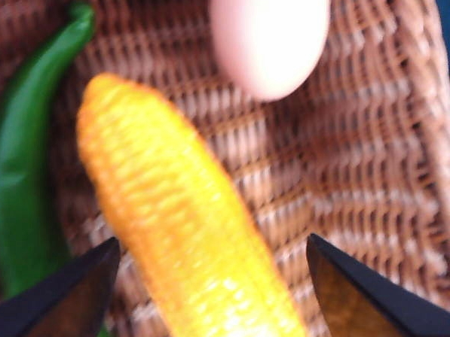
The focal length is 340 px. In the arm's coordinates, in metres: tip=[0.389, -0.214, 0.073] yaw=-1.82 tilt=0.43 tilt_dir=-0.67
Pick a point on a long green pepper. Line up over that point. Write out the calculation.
Long green pepper: at (20, 171)
Spot straight below the gripper: (217, 245)
Error right in the image: about -0.067 m
Error up in the image: about 0.027 m
Image right, in the arm's axes = (cos(yaw), sin(yaw)) = (cos(-1.82), sin(-1.82)) = (-0.247, -0.969)
Image up, in the arm's axes = (-sin(yaw), cos(yaw)) = (0.969, -0.247)
Move = error right * image right + error up * image up = -0.067 * (-0.247, -0.969) + 0.027 * (0.969, -0.247) = (0.043, 0.058) m
Target = tip + move = (0.389, -0.214) + (0.043, 0.058) = (0.432, -0.156) m
Length of the move = sqrt(0.043^2 + 0.058^2) = 0.072 m
Already lined up (within 0.02 m)? 0.072 >= 0.02, so no
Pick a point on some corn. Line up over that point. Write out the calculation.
Corn: at (187, 231)
Spot straight below the gripper: (217, 245)
Error right in the image: about -0.011 m
Error up in the image: about 0.007 m
Image right, in the arm's axes = (cos(yaw), sin(yaw)) = (cos(-1.82), sin(-1.82)) = (-0.247, -0.969)
Image up, in the arm's axes = (-sin(yaw), cos(yaw)) = (0.969, -0.247)
Move = error right * image right + error up * image up = -0.011 * (-0.247, -0.969) + 0.007 * (0.969, -0.247) = (0.009, 0.009) m
Target = tip + move = (0.389, -0.214) + (0.009, 0.009) = (0.398, -0.205) m
Length of the move = sqrt(0.009^2 + 0.009^2) = 0.013 m
Already lined up (within 0.02 m)? 0.013 < 0.02, so yes
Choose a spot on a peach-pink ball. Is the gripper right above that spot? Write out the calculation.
Peach-pink ball: at (269, 34)
Spot straight below the gripper: (217, 245)
Error right in the image: about 0.018 m
Error up in the image: about 0.075 m
Image right, in the arm's axes = (cos(yaw), sin(yaw)) = (cos(-1.82), sin(-1.82)) = (-0.247, -0.969)
Image up, in the arm's axes = (-sin(yaw), cos(yaw)) = (0.969, -0.247)
Move = error right * image right + error up * image up = 0.018 * (-0.247, -0.969) + 0.075 * (0.969, -0.247) = (0.068, -0.036) m
Target = tip + move = (0.389, -0.214) + (0.068, -0.036) = (0.457, -0.250) m
Length of the move = sqrt(0.068^2 + (-0.036)^2) = 0.077 m
Lined up (within 0.02 m)? 0.077 >= 0.02, so no
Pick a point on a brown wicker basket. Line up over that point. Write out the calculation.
Brown wicker basket: at (359, 177)
Spot straight below the gripper: (217, 245)
Error right in the image: about 0.063 m
Error up in the image: about 0.024 m
Image right, in the arm's axes = (cos(yaw), sin(yaw)) = (cos(-1.82), sin(-1.82)) = (-0.247, -0.969)
Image up, in the arm's axes = (-sin(yaw), cos(yaw)) = (0.969, -0.247)
Move = error right * image right + error up * image up = 0.063 * (-0.247, -0.969) + 0.024 * (0.969, -0.247) = (0.008, -0.067) m
Target = tip + move = (0.389, -0.214) + (0.008, -0.067) = (0.397, -0.281) m
Length of the move = sqrt(0.008^2 + (-0.067)^2) = 0.067 m
Already lined up (within 0.02 m)? 0.067 >= 0.02, so no
